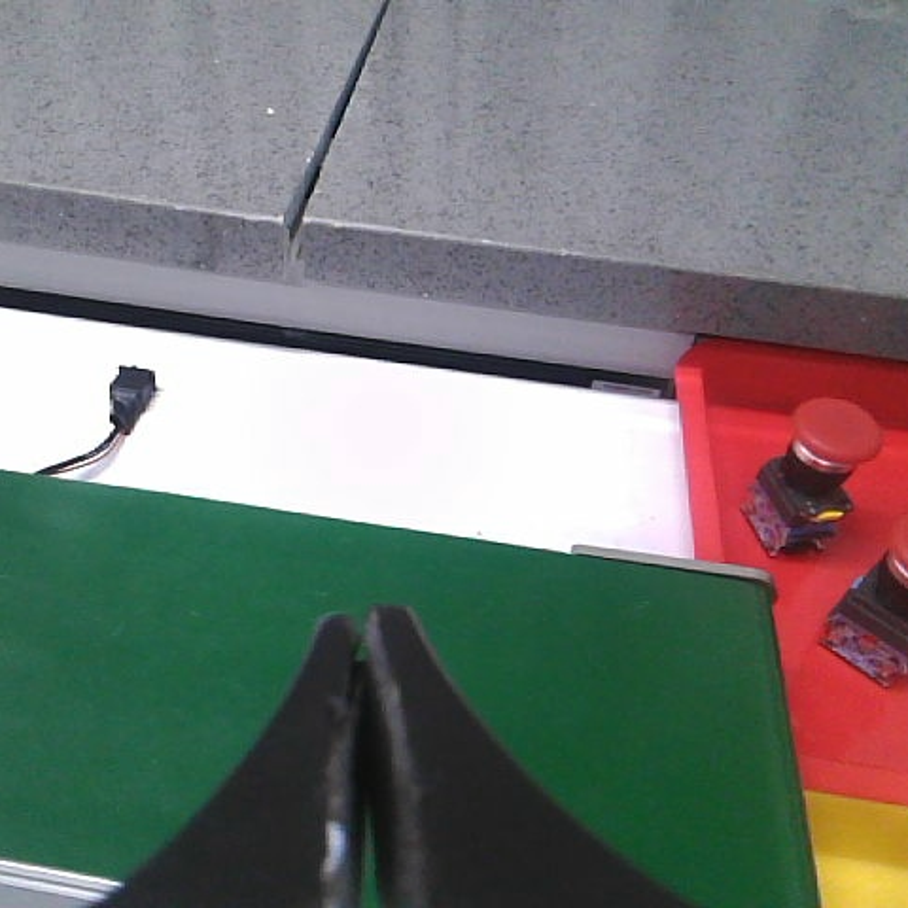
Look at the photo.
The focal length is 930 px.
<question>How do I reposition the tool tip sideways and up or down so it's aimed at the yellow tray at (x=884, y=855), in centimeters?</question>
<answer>right 19.4 cm / down 20.2 cm</answer>
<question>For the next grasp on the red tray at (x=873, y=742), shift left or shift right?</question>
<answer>right</answer>
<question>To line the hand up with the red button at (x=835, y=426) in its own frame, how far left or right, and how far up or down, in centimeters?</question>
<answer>right 20.4 cm / down 7.0 cm</answer>
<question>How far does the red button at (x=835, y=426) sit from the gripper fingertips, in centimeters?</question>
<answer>35.9 cm</answer>
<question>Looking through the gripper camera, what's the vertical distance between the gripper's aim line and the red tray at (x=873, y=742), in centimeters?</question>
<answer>down 18.6 cm</answer>
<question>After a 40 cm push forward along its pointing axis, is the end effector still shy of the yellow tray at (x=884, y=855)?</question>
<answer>no</answer>
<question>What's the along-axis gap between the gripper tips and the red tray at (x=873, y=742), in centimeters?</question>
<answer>22.3 cm</answer>
